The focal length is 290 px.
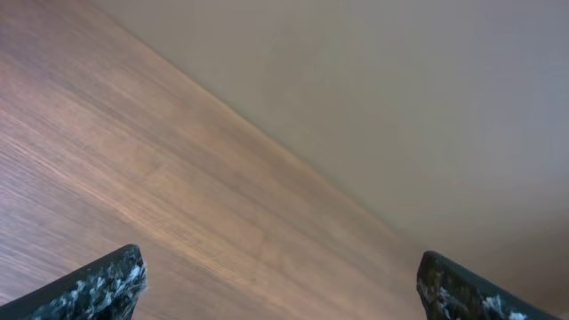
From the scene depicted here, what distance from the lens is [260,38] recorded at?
1.836 feet

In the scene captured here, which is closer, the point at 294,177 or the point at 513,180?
the point at 294,177

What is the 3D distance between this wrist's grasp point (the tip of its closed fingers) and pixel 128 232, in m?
0.23

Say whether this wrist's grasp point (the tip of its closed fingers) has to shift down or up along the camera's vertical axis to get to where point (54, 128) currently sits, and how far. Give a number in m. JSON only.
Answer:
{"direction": "up", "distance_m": 0.067}

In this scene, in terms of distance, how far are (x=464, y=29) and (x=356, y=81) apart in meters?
0.21

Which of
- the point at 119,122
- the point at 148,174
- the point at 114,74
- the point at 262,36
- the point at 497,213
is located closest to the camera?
the point at 148,174

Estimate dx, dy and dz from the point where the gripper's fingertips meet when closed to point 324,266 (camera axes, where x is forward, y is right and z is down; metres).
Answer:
(0.339, 0.060, 0.125)

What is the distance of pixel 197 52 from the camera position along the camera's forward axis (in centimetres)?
57.8

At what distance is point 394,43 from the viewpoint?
543 millimetres

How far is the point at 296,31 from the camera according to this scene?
54.9 cm

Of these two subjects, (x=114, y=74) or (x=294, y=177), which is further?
(x=294, y=177)

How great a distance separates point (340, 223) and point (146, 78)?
0.44 m

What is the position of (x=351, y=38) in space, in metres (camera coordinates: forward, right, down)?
(0.547, 0.127, -0.232)

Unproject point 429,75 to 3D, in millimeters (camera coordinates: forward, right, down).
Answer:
(565, 286, -169)

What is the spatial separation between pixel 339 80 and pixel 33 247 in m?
0.53

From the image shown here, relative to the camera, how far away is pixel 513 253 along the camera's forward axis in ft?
2.46

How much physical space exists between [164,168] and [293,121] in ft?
1.10

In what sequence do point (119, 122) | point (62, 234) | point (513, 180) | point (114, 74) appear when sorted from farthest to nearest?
1. point (513, 180)
2. point (114, 74)
3. point (119, 122)
4. point (62, 234)

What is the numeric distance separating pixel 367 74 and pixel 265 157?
26.3 cm

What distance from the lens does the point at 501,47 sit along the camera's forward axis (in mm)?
529

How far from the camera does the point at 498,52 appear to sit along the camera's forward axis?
53.3cm

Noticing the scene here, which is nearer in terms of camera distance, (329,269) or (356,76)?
(329,269)

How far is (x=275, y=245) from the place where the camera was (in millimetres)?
394

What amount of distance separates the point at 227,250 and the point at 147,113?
0.761 ft

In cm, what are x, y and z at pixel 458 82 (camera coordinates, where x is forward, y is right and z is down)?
(56.6, 34.3, -15.5)

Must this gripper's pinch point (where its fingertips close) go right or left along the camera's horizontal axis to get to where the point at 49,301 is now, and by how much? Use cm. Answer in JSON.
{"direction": "left", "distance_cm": 4.8}

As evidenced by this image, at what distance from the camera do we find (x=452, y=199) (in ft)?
2.26
